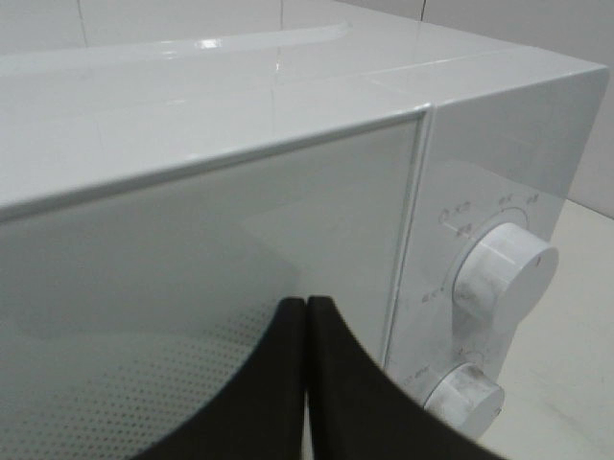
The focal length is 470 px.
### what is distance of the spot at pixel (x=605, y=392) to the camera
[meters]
Somewhere near 0.33 m.

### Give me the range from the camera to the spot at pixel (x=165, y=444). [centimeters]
The camera is 6 cm from the spot at pixel (x=165, y=444).

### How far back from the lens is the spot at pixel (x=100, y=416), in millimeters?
99 mm.

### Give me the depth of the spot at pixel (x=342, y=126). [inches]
4 in from the camera.

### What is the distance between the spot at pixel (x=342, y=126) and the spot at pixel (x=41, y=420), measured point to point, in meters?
Close to 0.09 m.

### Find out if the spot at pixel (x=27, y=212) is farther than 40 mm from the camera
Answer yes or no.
yes

